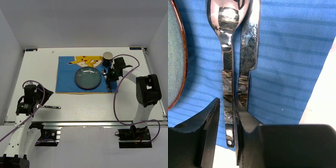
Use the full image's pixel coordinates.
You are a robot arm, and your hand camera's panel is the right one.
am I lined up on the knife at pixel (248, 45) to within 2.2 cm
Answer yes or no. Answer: no
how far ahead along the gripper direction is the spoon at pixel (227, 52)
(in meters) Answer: 0.029 m
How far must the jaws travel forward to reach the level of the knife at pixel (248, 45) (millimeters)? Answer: 32 mm
